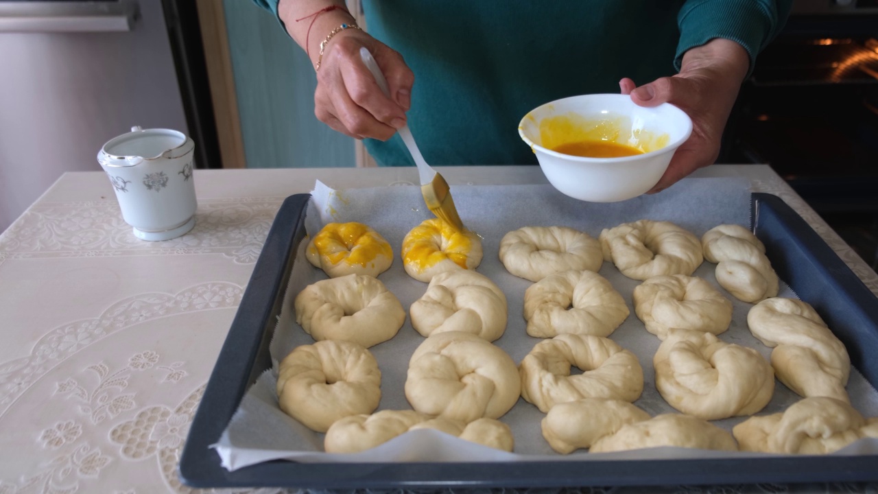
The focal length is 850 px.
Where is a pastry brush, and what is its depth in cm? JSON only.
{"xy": [425, 171], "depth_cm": 68.2}
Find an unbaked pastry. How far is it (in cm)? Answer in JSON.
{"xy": [407, 422], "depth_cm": 53.3}
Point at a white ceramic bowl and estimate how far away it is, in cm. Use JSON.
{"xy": [604, 127], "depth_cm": 68.3}
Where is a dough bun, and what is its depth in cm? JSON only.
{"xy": [350, 310], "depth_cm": 65.8}
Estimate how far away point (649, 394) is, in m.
0.596
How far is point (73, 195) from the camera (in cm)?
82.0
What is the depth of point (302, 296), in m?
0.646
